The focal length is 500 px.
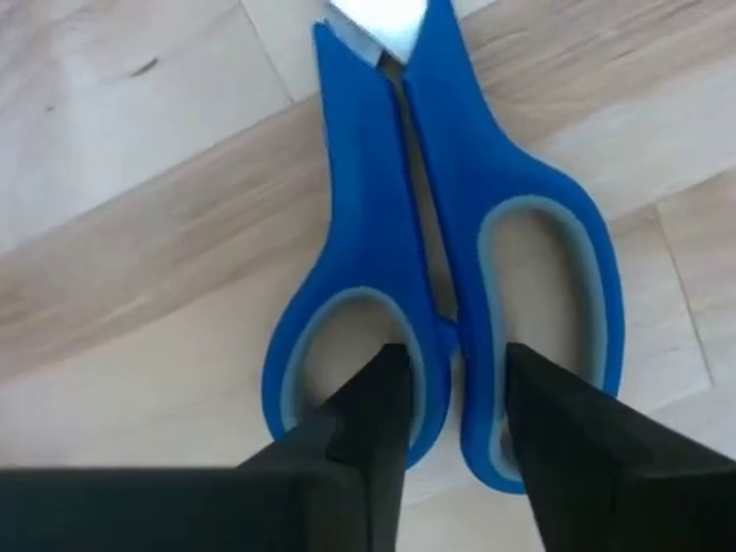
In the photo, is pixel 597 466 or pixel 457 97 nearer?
pixel 597 466

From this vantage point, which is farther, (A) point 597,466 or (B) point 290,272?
(B) point 290,272

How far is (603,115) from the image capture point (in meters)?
0.09

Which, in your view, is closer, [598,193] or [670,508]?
[670,508]

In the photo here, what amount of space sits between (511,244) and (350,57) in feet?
0.15

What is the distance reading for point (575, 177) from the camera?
94mm

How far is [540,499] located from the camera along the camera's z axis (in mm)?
82

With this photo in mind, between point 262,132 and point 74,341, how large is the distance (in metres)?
0.06

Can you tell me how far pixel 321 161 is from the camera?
0.09 meters

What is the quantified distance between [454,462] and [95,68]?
0.11 m

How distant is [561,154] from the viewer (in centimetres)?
9.2

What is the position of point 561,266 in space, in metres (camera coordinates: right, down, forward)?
(0.039, -0.002, 0.097)

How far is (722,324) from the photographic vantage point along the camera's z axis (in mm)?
102

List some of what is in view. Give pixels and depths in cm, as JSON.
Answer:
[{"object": "blue-handled scissors", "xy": [440, 262], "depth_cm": 9.8}]

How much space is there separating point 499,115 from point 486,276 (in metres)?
0.03

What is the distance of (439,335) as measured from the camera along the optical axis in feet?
0.31

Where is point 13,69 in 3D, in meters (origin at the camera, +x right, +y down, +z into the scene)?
(-0.063, -0.037, 0.095)

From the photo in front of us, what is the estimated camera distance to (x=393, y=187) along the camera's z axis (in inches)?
3.55
